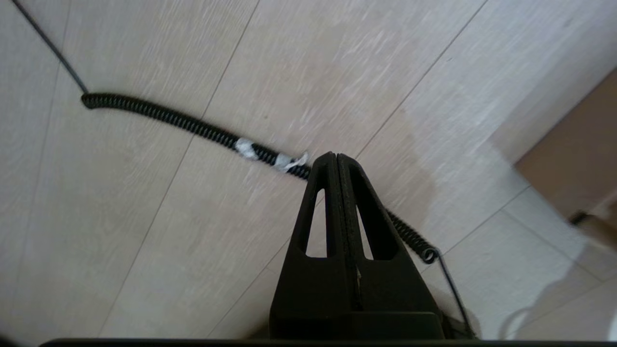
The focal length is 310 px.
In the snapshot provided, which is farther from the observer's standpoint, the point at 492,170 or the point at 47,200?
the point at 47,200

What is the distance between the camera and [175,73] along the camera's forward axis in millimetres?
413

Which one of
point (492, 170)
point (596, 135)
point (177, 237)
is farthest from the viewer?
point (177, 237)

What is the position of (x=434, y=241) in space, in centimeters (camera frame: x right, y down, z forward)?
(19.1, 9.8, 47.1)

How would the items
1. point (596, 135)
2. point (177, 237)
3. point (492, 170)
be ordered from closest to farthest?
point (596, 135), point (492, 170), point (177, 237)

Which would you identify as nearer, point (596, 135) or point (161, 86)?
point (596, 135)

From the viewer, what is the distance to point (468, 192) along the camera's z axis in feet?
1.39

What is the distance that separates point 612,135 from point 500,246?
0.22 metres

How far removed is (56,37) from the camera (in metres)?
0.42

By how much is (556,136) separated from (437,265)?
243 millimetres

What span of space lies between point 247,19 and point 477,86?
282 mm

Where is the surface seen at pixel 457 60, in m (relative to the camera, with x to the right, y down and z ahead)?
(0.171, -0.134, 0.354)

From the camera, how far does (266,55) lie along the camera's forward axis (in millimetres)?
384

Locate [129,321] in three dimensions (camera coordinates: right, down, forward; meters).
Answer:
(-0.389, 0.315, 0.678)

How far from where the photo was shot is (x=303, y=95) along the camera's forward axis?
40.0cm

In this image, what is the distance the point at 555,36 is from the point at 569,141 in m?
0.11

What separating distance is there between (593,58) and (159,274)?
72.0 centimetres

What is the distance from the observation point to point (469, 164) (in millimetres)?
407

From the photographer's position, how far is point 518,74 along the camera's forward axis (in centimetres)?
35.2

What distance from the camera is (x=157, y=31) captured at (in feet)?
1.28

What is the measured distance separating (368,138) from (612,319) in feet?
1.62

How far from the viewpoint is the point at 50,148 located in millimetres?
503
